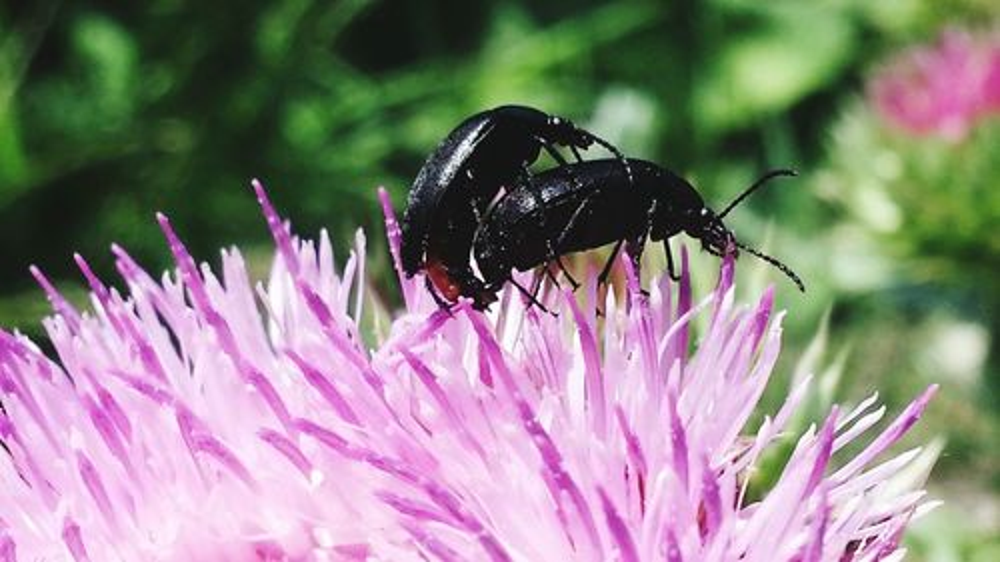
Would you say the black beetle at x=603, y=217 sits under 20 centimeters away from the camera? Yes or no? Yes.
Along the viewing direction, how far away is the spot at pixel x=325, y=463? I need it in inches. 3.3 inches.
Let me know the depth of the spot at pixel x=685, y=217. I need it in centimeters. 8.9 centimeters.
